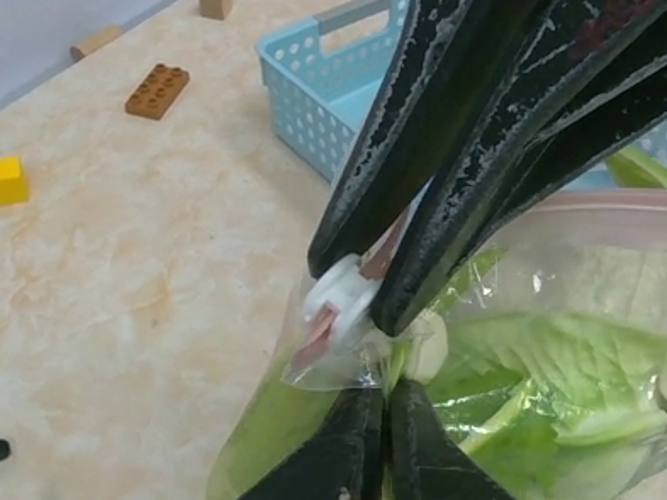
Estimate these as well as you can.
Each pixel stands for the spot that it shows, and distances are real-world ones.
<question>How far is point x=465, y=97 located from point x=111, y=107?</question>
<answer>61.1 cm</answer>
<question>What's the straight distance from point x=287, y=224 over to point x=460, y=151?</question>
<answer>47.3 cm</answer>
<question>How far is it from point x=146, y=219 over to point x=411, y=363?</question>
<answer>46.6 cm</answer>
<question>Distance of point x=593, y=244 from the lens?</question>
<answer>18.2 cm</answer>
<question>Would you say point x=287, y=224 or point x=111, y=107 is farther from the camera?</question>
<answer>point x=111, y=107</answer>
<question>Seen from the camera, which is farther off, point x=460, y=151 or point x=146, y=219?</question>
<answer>point x=146, y=219</answer>
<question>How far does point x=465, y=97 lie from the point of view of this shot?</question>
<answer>10.9 cm</answer>
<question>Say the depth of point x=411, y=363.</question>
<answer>14.6 cm</answer>
